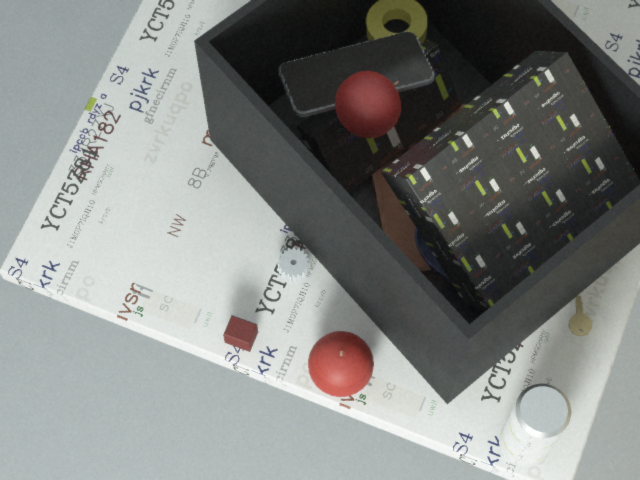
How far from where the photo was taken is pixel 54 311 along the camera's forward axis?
237.4cm

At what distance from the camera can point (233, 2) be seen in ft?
5.318

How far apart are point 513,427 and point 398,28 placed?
1.701ft

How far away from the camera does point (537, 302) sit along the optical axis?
133.8 cm

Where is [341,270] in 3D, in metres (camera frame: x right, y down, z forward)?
(0.023, 0.032, 1.445)

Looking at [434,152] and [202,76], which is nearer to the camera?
[434,152]

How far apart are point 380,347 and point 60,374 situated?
1.011m

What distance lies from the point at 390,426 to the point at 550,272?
27.6 cm

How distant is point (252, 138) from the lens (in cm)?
140.2

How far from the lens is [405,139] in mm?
1518

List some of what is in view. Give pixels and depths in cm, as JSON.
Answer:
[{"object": "key", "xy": [580, 320], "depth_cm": 147.0}, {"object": "block", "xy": [240, 333], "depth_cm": 143.7}]

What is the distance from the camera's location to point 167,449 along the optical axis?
7.492 ft

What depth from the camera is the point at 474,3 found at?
1.484m

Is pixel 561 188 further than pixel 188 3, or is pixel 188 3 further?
pixel 188 3

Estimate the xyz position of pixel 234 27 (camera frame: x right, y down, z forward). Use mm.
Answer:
(-85, -210, 1364)

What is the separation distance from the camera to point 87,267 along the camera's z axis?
1.496m

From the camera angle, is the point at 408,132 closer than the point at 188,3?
Yes

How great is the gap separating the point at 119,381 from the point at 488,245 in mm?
1145
